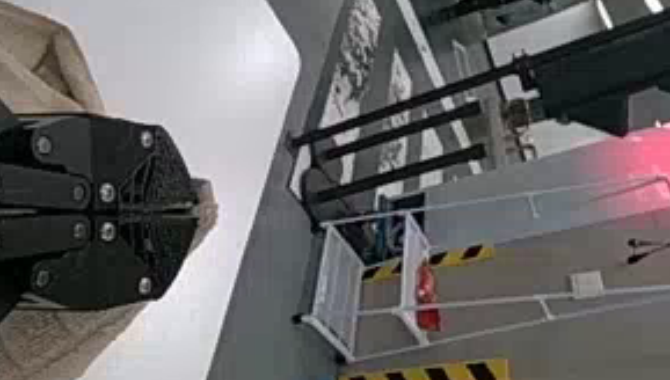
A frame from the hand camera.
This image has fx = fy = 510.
distance from camera to point (615, 52) (feet)? Digits only.
6.2
Would point (175, 355) be farther from the viewpoint than point (228, 374)? Reply YES or NO.
NO
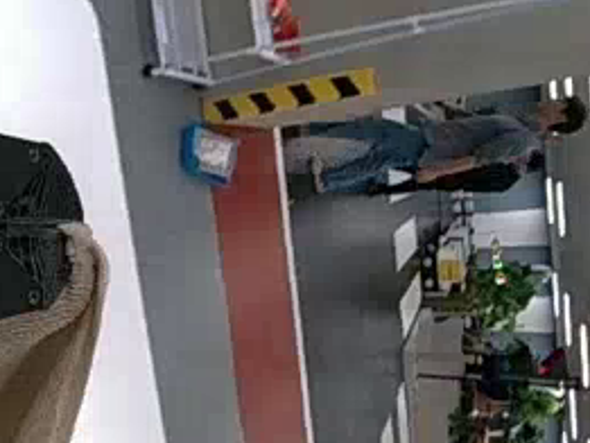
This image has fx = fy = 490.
distance from camera to point (353, 355) (feet)? Digits only.
14.7
Would point (423, 441) be farther from the viewpoint than point (333, 197)? Reply YES or NO.
YES
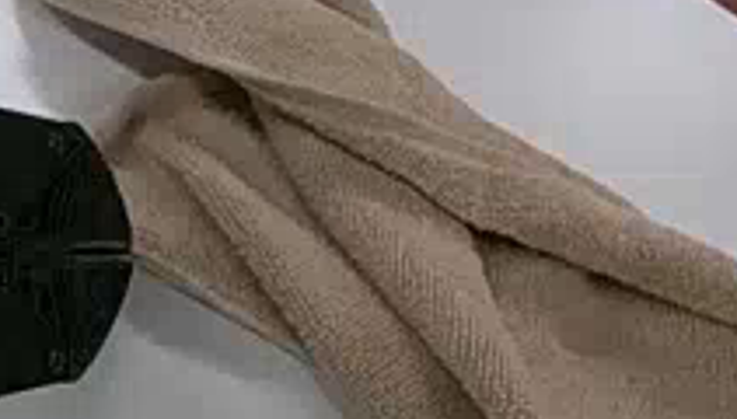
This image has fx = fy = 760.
distance from camera to point (441, 403) (feet)? Digits only.
0.7
Would point (204, 336) be farther from the viewpoint than point (197, 96)? Reply YES or NO.
NO
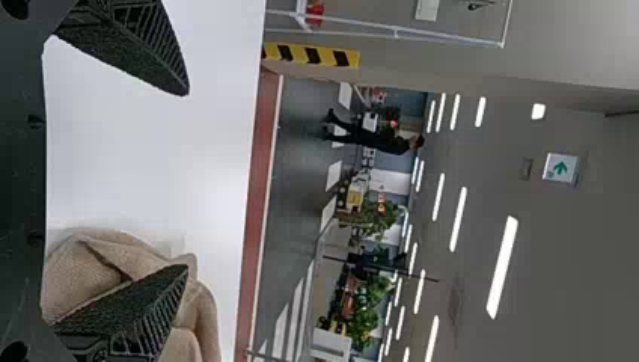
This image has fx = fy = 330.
distance from camera to point (288, 187) (feet)? Digits only.
13.3
Would point (14, 222) be farther from the viewpoint than point (522, 29)? Reply YES or NO.
NO
